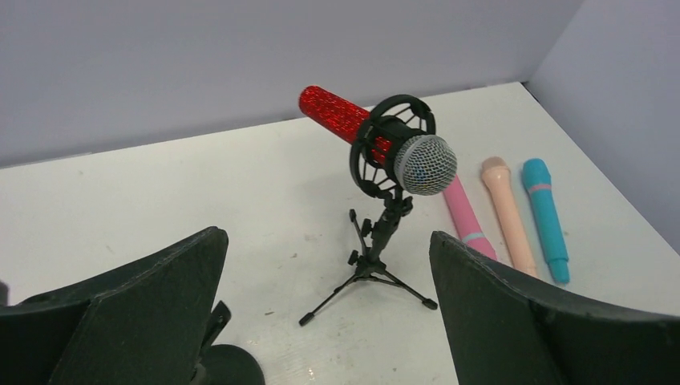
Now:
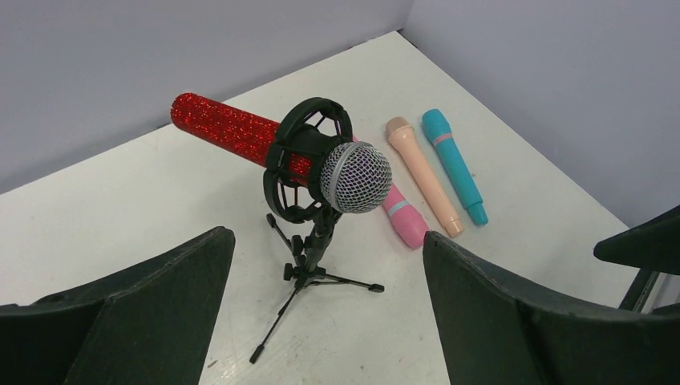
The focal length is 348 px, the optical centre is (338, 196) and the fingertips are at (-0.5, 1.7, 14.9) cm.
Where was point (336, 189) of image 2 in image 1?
[405, 166]
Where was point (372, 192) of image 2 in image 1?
[435, 178]
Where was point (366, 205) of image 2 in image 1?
[429, 188]
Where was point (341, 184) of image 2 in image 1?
[410, 163]
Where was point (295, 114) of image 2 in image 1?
[388, 102]
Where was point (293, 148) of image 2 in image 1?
[380, 127]
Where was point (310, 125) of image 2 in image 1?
[400, 120]
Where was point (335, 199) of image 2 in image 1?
[402, 175]
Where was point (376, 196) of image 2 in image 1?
[439, 182]
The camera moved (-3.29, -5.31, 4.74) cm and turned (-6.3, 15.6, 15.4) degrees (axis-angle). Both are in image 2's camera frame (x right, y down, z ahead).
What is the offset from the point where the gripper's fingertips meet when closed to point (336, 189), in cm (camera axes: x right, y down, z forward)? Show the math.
Match in image 1: (405, 166)
Lens distortion: small
Corrected for the turn = (405, 166) rotated by (6.3, -15.6, -15.4) degrees = (295, 124)
Disparity in y = 124 - 189 = -65 px
Pixels from centre = 124 - 196 = -72 px
Depth = (focal length · move down - pixels from centre · move ahead) / disparity = (348 · (-5.31) - (-72) · 4.74) / (-65) = (-1847.88 - (-341.28)) / (-65) = -1506.6 / (-65) = 23.2 cm
Right of the camera = (x - centre x) · depth / focal length = (336 - 338) · 23.2 / 348 = -0.1 cm
Down from the camera = (y - centre y) · depth / focal length = (189 - 196) · 23.2 / 348 = -0.5 cm
Offset = (right, down, depth) - fingertips = (-0.1, -0.5, 23.2) - (-0.5, 1.7, 14.9) = (0.4, -2.2, 8.3) cm
Between the fingers? no
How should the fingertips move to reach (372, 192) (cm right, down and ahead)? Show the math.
Match in image 1: (435, 178)
Lens distortion: small
Corrected for the turn = (435, 178) rotated by (6.3, -15.6, -15.4) degrees = (326, 129)
Disparity in y = 129 - 192 = -63 px
Pixels from centre = 129 - 196 = -67 px
Depth = (focal length · move down - pixels from centre · move ahead) / disparity = (348 · (-5.31) - (-67) · 4.74) / (-63) = (-1847.88 - (-317.58)) / (-63) = -1530.3 / (-63) = 24.3 cm
Right of the camera = (x - centre x) · depth / focal length = (372 - 338) · 24.3 / 348 = 2.4 cm
Down from the camera = (y - centre y) · depth / focal length = (192 - 196) · 24.3 / 348 = -0.3 cm
Offset = (right, down, depth) - fingertips = (2.4, -0.3, 24.3) - (-0.5, 1.7, 14.9) = (2.9, -2.0, 9.4) cm
Between the fingers? no
